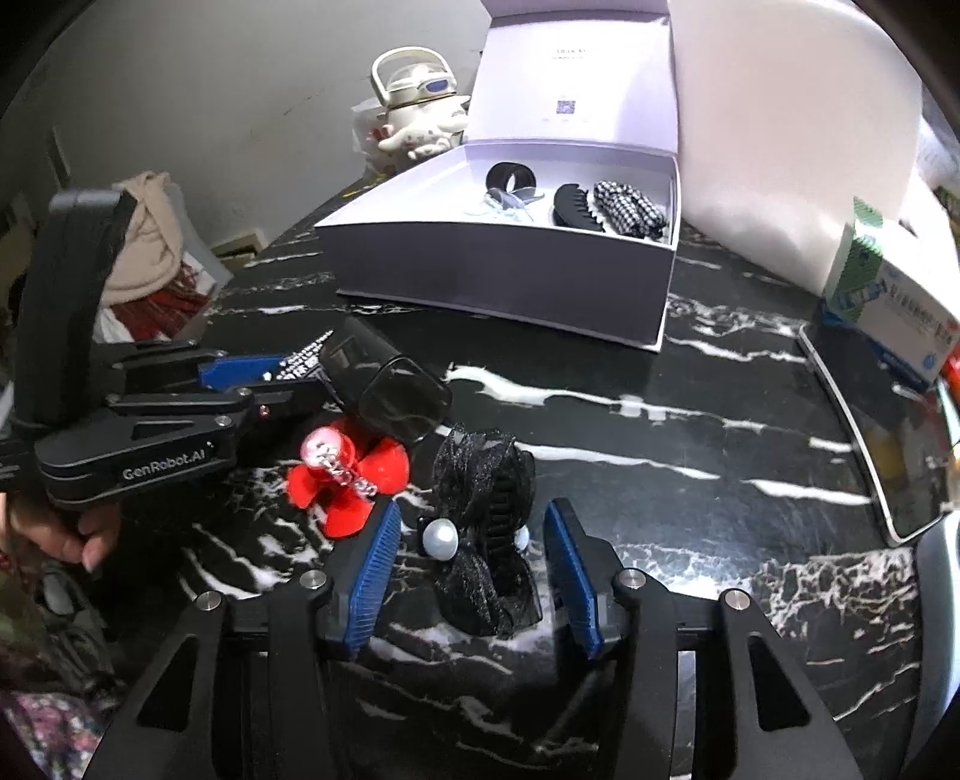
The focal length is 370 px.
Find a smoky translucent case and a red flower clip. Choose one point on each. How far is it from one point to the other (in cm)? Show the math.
Smoky translucent case: pixel (397, 399), depth ≈ 13.4 cm
Red flower clip: pixel (341, 474), depth ≈ 12.2 cm
Gap across the image ≈ 3.2 cm
Depth gap = 13.4 - 12.2 = 1.2 cm
Straight-line distance = √(gap across the image² + depth gap²) = √(3.2² + 1.2²) = 3.4 cm
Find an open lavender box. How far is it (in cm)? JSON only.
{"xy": [498, 270], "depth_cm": 18.1}
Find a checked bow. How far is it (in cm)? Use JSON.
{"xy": [629, 206], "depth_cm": 23.4}
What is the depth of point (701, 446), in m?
0.13
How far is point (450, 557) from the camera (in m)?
0.09
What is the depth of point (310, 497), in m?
0.14
